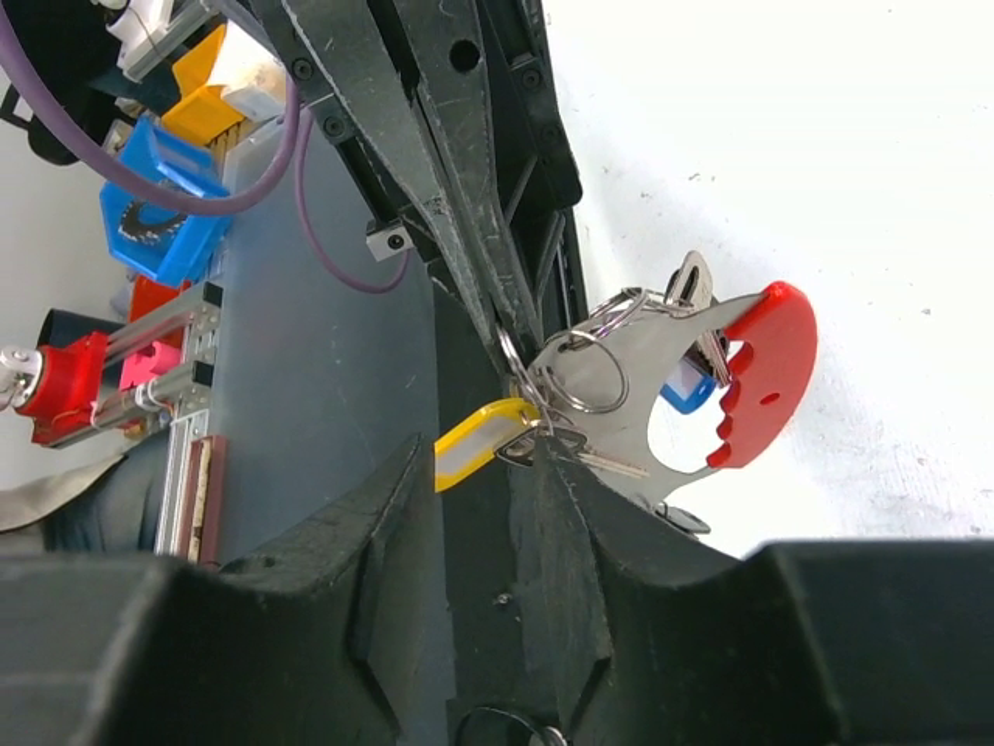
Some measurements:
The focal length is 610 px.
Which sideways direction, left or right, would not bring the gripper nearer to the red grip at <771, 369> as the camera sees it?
left
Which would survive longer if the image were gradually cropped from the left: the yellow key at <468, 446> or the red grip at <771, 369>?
the red grip
